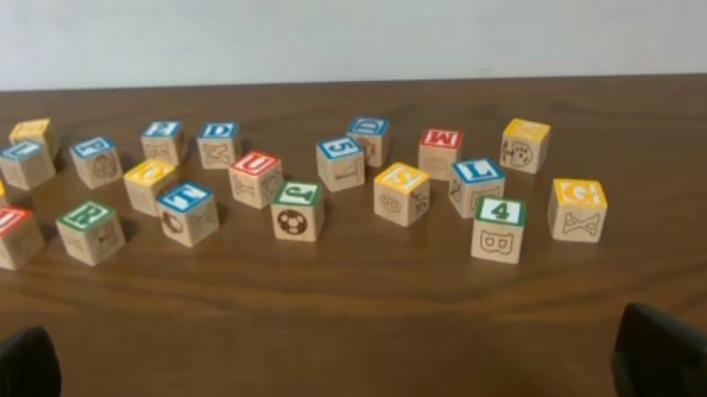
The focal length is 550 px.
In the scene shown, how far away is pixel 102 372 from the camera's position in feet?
0.979

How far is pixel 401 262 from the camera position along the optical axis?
0.365 meters

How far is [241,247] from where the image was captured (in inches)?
15.04

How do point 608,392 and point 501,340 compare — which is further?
point 501,340

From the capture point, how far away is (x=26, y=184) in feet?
1.460

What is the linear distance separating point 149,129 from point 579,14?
441 millimetres

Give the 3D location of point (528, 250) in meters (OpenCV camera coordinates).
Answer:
(0.115, 0.034, 0.371)

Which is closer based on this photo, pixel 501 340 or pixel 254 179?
pixel 501 340

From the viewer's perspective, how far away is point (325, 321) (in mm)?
325

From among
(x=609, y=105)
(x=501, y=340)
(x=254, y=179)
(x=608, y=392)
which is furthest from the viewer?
(x=609, y=105)

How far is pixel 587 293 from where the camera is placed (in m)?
0.338

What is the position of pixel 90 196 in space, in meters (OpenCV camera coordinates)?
(-0.216, -0.001, 0.440)

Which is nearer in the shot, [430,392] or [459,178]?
[430,392]

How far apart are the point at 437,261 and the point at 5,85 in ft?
1.885

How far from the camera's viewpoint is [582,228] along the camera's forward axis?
0.370m

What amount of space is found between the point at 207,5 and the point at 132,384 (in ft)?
1.368

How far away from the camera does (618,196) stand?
0.419m

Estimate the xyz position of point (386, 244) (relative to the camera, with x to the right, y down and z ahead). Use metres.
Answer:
(0.022, 0.031, 0.382)

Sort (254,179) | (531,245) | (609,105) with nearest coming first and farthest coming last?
1. (531,245)
2. (254,179)
3. (609,105)

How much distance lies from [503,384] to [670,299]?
12.3 cm

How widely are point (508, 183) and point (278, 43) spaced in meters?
0.301

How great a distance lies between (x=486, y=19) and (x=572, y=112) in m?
0.132

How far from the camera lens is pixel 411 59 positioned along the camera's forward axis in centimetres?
60.0
